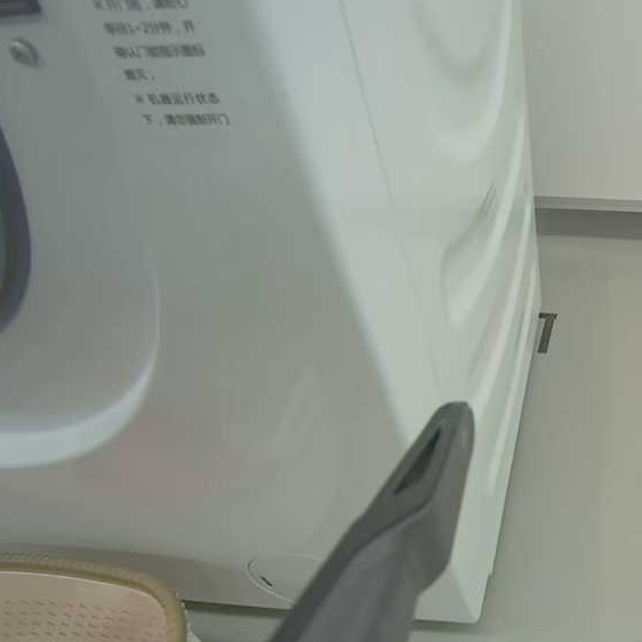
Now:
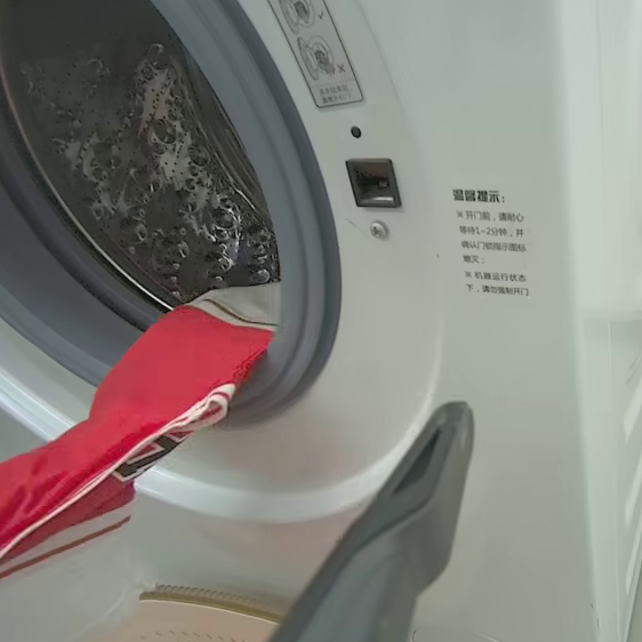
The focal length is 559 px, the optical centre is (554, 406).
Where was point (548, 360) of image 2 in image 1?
[286, 218]
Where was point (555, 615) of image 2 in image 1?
hidden
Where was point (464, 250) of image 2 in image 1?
[122, 62]
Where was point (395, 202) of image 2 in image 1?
[31, 7]
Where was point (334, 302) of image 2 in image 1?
[4, 167]
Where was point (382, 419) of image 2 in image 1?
[125, 323]
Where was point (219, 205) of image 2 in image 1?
out of view
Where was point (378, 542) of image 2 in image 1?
on the gripper
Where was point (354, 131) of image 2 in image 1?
out of view
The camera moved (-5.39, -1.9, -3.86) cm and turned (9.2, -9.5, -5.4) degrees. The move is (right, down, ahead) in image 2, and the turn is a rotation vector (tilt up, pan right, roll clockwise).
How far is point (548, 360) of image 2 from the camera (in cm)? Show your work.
In image 1: (286, 218)
Lens distortion: small
With the camera's turn undone = (286, 218) rotated by (-9.2, 9.5, 5.4) degrees = (413, 304)
Parallax in x = 413 − 548 = -135 px
Pixels from centre = 413 − 554 = -141 px
Depth = (focal length × move right − pixels from centre × move ahead) / parallax = (559 × (-5.39) − (-141) × (-3.86)) / (-135) = (-3013.01 − 544.26) / (-135) = -3557.27 / (-135) = 26.4 cm
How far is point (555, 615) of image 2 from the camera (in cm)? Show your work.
In image 1: hidden, so can't triangulate
Depth ≈ 39.2 cm
